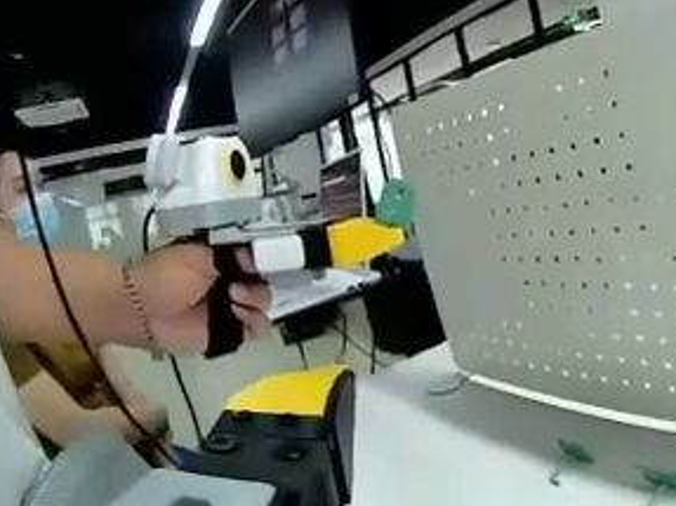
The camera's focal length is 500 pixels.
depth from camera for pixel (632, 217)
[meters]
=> 0.345m
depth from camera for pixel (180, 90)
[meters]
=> 5.145m
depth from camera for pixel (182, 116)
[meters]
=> 5.703m
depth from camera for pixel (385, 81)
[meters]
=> 5.721m
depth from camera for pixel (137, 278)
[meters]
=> 0.343m
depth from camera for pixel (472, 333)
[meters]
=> 0.613m
